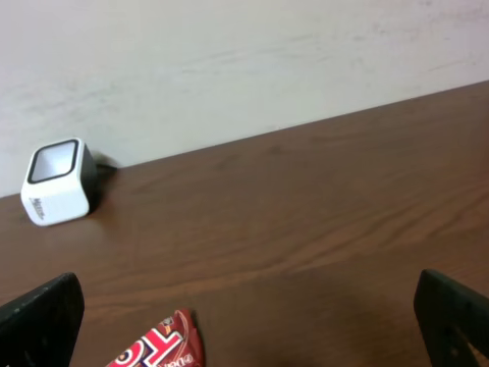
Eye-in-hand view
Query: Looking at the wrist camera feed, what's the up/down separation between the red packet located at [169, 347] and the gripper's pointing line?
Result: 14.9 centimeters down.
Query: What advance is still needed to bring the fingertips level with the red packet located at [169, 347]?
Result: 10.5 centimeters.
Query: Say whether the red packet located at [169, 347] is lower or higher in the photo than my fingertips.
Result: Lower.
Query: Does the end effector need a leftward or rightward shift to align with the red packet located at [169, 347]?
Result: Left.
